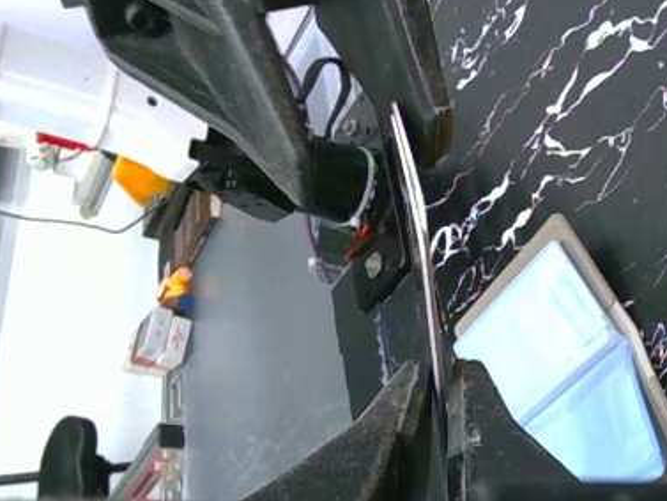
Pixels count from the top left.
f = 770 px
Q1. how far away is the point at 533,353 from the camera in this shot
Give it in cm.
A1. 38.3 centimetres

Q2. Looking at this photo, what's the depth of the point at 639,126 in cm?
A2. 37.1 centimetres

Q3. Find the depth of the point at 324,82. Give it in cm.
A3. 75.7 centimetres

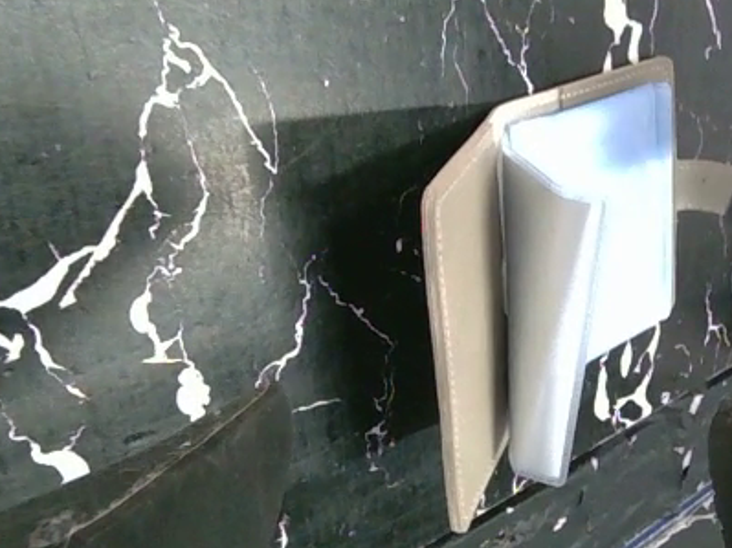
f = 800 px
Q4. how far away is the point at 127,336 from the camera in this shot
Give it in cm.
A4. 20.0 centimetres

Q5. Looking at this photo, what's the depth of the point at 683,459 in cm?
A5. 37.1 centimetres

Q6. Find the depth of the point at 252,110. Give it in cm.
A6. 20.2 centimetres

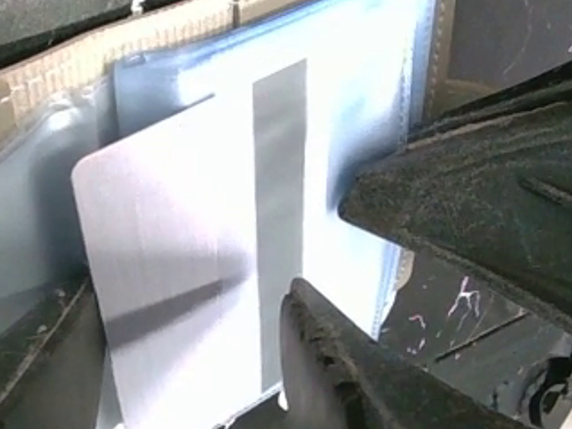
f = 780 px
Q7. how far away is the point at 481,332 from the camera in this shot
Give it in cm.
A7. 30.3 centimetres

Q8. Looking at this photo, what's the depth of the point at 531,422 in cm?
A8. 40.6 centimetres

Q9. Find the depth of the point at 454,221. Give it in cm.
A9. 16.4 centimetres

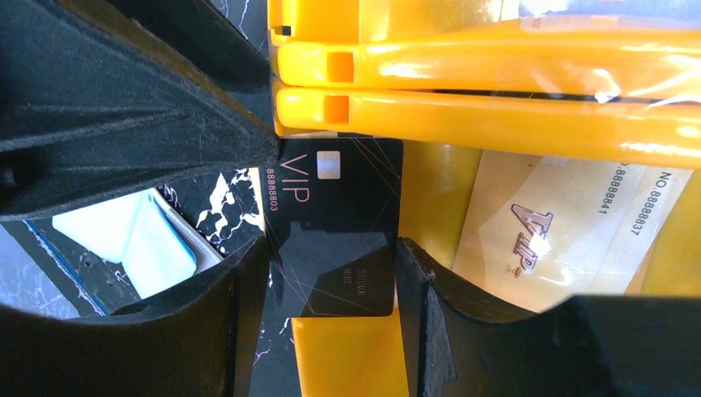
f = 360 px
Q10. how far away is the point at 107,78 from the camera in this shot
Give it in cm.
A10. 8.4 centimetres

Q11. Looking at this photo, what's the depth of the point at 318,36 in cm?
A11. 10.5 centimetres

Q12. Find the depth of the point at 316,289. Give it in cm.
A12. 15.0 centimetres

